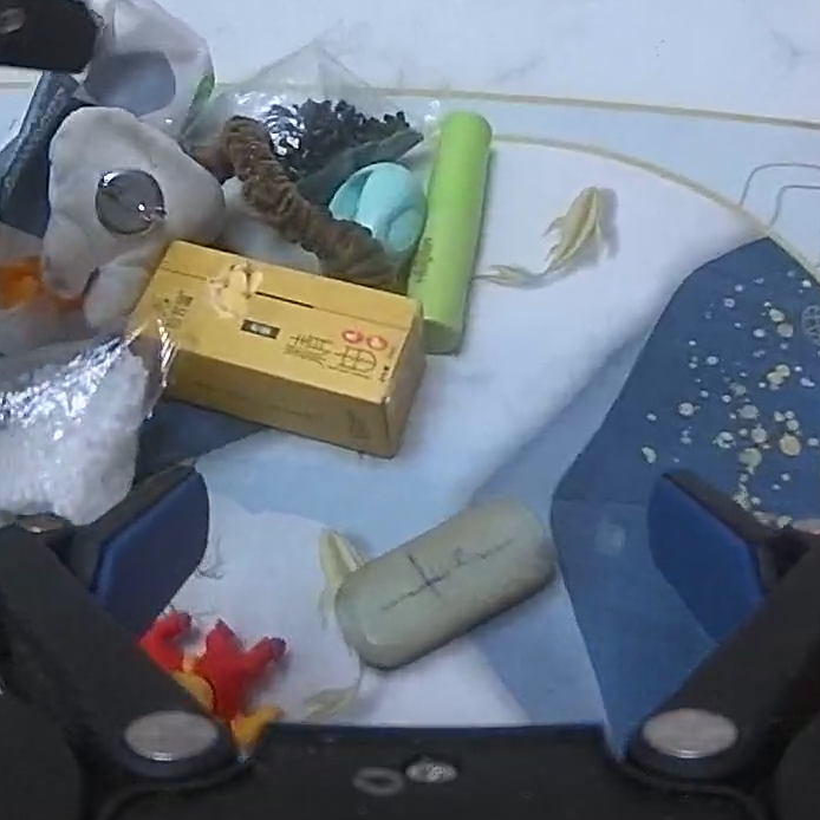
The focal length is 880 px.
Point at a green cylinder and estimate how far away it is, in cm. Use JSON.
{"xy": [460, 228], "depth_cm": 25.0}
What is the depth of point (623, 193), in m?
0.276
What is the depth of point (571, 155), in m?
0.287
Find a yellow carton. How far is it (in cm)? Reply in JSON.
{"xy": [294, 346], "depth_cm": 20.8}
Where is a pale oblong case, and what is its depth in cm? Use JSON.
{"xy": [448, 583], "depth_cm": 18.8}
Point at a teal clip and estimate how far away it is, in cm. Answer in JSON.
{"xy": [379, 205], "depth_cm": 24.1}
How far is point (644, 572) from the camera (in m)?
0.202
